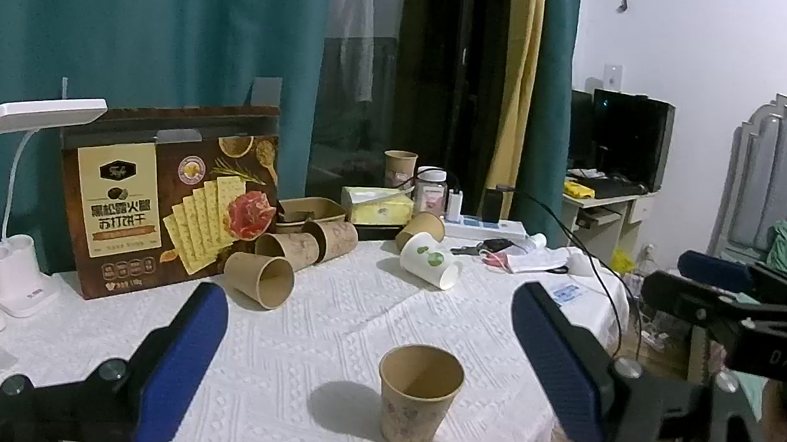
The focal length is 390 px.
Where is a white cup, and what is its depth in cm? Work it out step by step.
Pixel: (423, 256)
Endpoints: (407, 242), (454, 284)
Size in pixels = √((454 - 407)² + (284 - 242)²) = 63 px
Actual size ≈ 10.1 cm
Distance from the camera = focal length × actual size / size in pixels = 390 × 10.1 / 63 = 62.5 cm
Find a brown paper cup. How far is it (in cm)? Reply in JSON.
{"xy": [420, 378], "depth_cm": 33.6}
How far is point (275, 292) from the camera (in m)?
0.53
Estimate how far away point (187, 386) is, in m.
0.08
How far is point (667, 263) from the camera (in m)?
1.73
